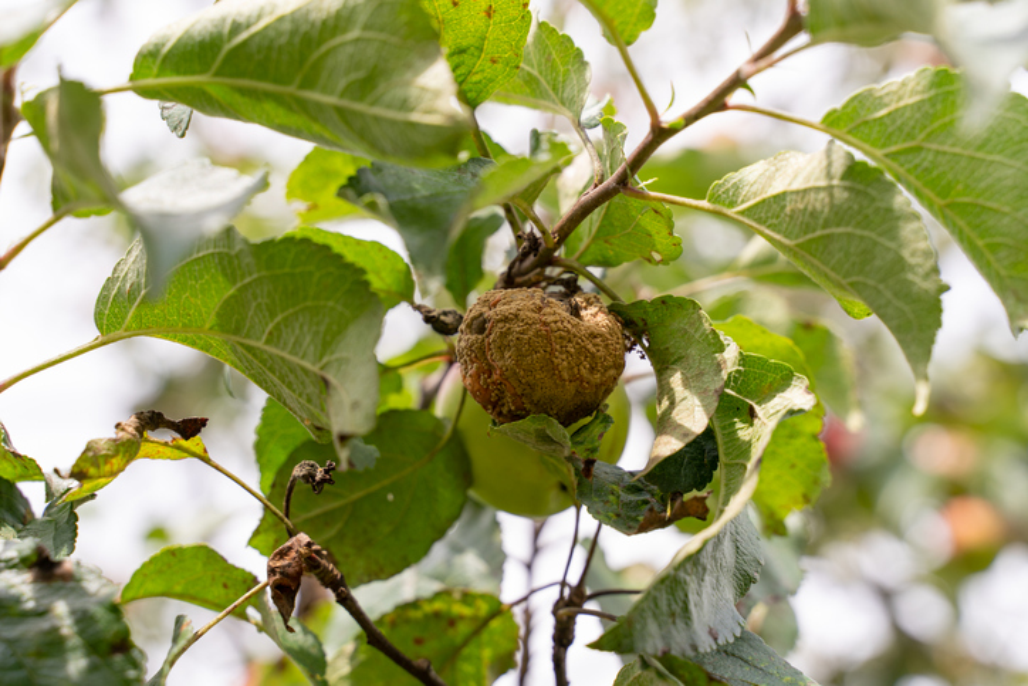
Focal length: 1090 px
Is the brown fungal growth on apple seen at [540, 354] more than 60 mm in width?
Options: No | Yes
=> No
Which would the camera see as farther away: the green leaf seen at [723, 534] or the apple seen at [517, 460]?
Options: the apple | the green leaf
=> the apple
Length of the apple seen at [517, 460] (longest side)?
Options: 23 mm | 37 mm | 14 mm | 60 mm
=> 60 mm
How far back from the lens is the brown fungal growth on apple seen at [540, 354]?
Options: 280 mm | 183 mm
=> 280 mm
